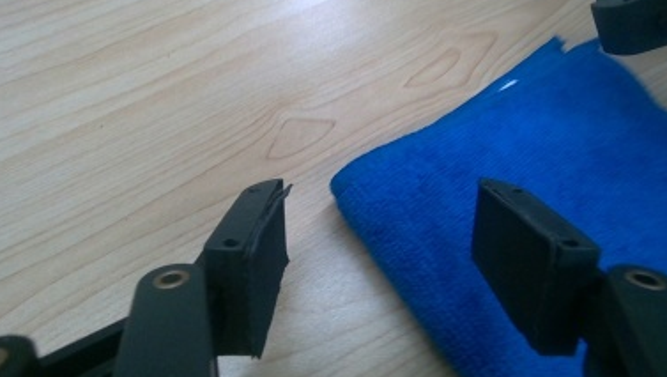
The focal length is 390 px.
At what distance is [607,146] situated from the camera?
0.493 ft

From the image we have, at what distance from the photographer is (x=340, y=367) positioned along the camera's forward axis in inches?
4.55

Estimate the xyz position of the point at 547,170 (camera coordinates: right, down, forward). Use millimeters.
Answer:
(80, -7, 141)

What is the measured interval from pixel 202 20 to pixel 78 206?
0.099 metres

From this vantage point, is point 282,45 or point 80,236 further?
point 282,45

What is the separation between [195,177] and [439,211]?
0.087 meters

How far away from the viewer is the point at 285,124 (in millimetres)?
155

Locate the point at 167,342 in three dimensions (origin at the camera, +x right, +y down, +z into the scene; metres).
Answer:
(-0.023, 0.022, 0.054)

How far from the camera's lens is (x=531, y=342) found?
7.3 centimetres

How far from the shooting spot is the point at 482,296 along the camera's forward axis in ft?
0.331

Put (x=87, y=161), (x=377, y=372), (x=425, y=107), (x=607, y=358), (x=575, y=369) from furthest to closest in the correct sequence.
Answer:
1. (x=425, y=107)
2. (x=87, y=161)
3. (x=377, y=372)
4. (x=575, y=369)
5. (x=607, y=358)

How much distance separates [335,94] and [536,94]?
85 mm

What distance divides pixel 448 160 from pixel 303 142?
56 millimetres

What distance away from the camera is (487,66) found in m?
0.177

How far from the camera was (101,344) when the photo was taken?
6.4cm

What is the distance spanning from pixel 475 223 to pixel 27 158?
155 millimetres

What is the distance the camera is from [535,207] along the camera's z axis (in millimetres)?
79

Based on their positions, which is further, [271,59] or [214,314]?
[271,59]

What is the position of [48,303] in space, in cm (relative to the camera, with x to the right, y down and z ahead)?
(-8.7, 3.5, 11.9)

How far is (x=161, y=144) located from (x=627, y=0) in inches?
7.24

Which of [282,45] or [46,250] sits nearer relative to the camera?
[46,250]

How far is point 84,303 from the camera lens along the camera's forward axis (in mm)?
119

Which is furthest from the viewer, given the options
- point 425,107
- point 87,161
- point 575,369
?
point 425,107
